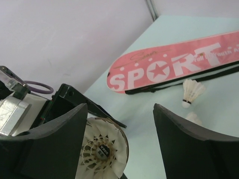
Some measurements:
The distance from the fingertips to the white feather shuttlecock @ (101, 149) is 47 mm.
